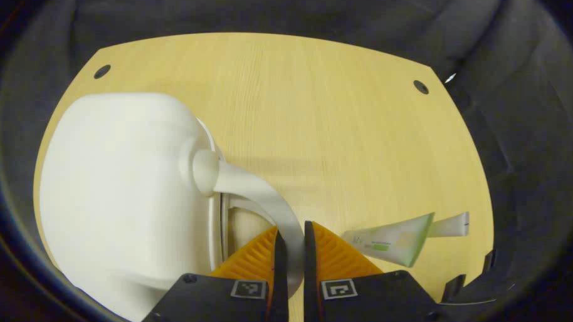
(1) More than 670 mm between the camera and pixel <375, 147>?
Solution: Nope
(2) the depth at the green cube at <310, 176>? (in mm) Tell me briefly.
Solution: I can't find the green cube in this picture.
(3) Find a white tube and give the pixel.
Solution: <449, 223>
